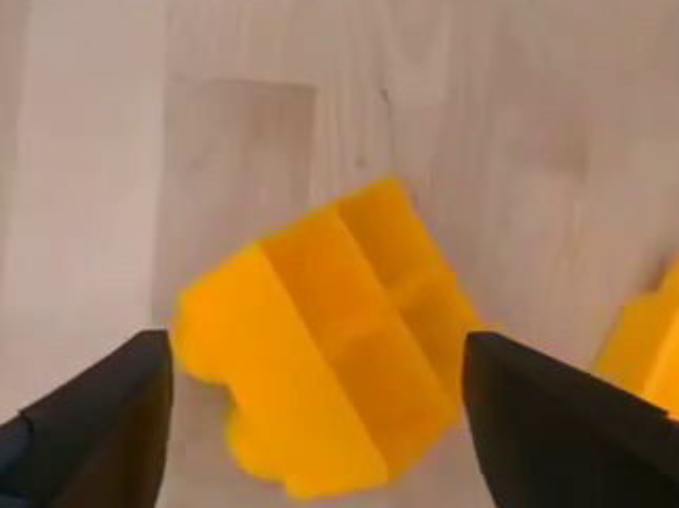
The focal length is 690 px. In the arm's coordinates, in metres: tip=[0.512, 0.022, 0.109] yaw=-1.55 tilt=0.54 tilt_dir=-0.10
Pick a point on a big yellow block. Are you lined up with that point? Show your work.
Big yellow block: at (325, 323)
Where the gripper would land: (288, 375)
Gap right in the image ≈ 0.008 m
Gap up in the image ≈ 0.012 m
Image right, in the arm's axes = (cos(yaw), sin(yaw)) = (cos(-1.55), sin(-1.55)) = (0.021, -1.000)
Image up, in the arm's axes = (-sin(yaw), cos(yaw)) = (1.000, 0.021)
Move = gap right × image right + gap up × image up = 0.008 × (0.021, -1.000) + 0.012 × (1.000, 0.021) = (0.012, -0.008) m
New position = tip + move = (0.512, 0.022) + (0.012, -0.008) = (0.524, 0.014) m
Distance to move = √(0.012² + (-0.008)²) = 0.014 m
Lined up (within 0.02 m)? 0.014 < 0.02, so yes
